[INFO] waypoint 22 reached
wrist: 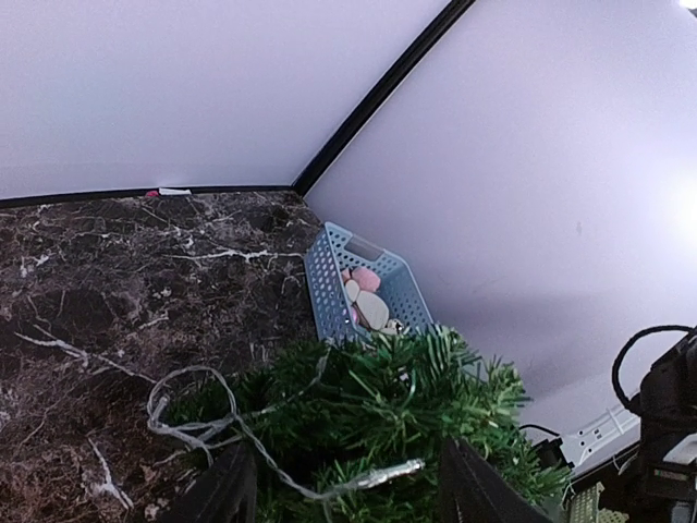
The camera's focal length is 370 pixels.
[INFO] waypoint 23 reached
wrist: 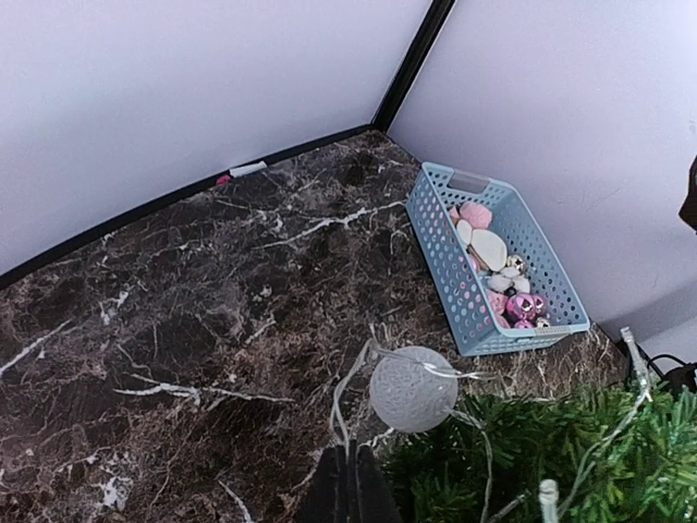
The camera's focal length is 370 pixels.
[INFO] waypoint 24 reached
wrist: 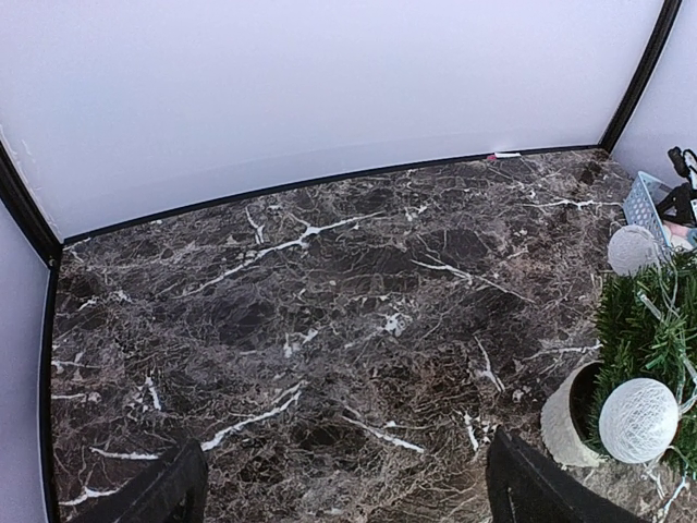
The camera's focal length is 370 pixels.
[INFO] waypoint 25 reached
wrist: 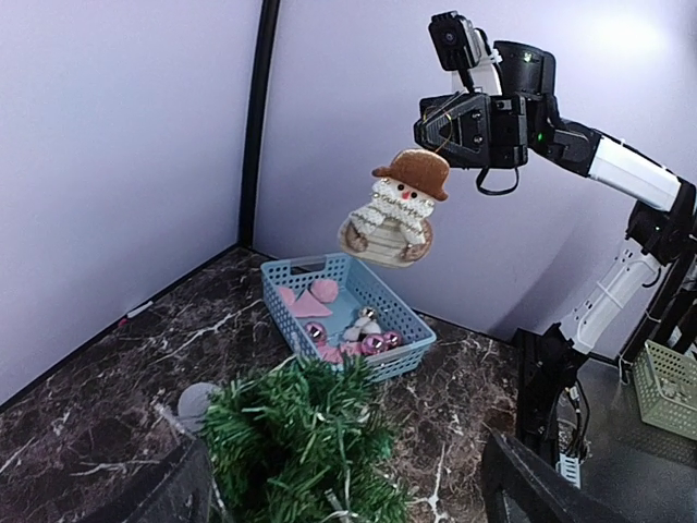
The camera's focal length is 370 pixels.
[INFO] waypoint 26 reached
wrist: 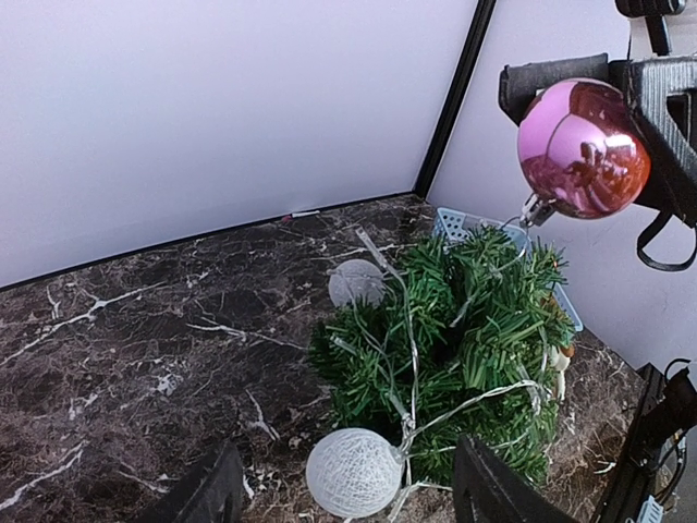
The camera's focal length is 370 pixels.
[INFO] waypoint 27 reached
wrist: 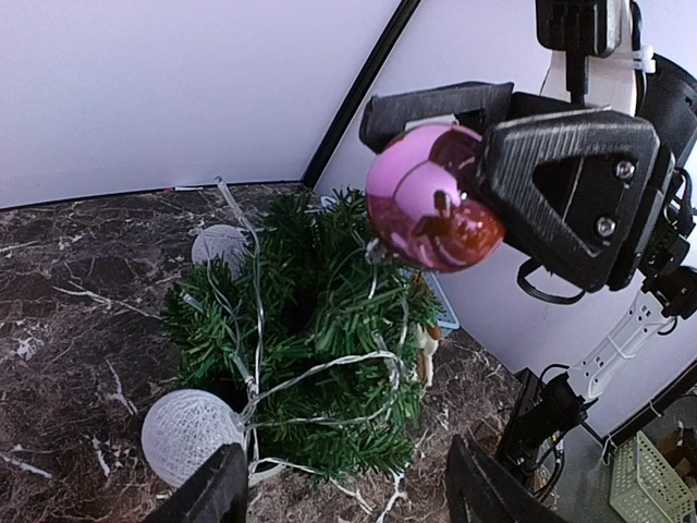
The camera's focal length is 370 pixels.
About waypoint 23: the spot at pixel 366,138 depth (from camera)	69.8 cm.
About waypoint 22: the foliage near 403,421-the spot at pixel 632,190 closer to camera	The foliage near 403,421.
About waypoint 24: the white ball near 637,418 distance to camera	14.5 cm.
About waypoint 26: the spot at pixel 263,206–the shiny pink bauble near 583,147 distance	64.6 cm.
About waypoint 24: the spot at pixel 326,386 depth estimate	35.4 cm.
